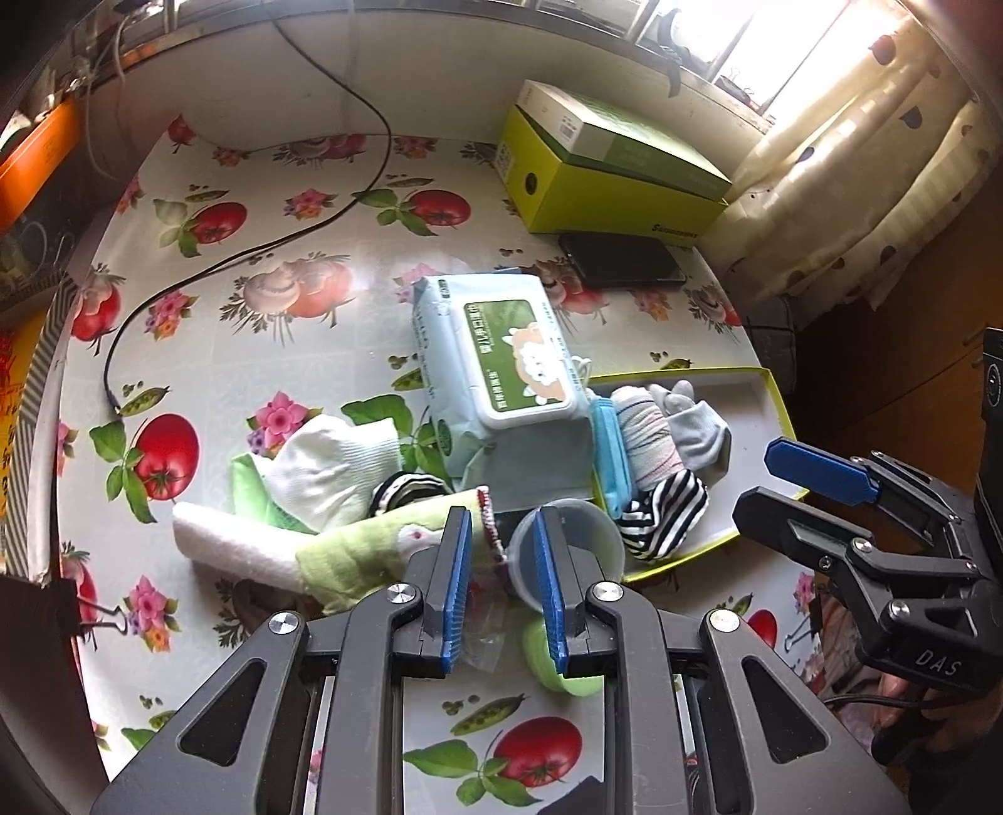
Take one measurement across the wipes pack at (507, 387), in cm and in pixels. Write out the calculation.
Actual size ≈ 9.8 cm
Endpoints: (429, 403), (576, 374)
Apparent size = √((576 − 429)² + (403 − 374)²) = 150 px
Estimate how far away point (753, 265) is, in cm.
48.7
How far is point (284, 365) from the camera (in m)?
0.261
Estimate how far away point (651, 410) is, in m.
0.278
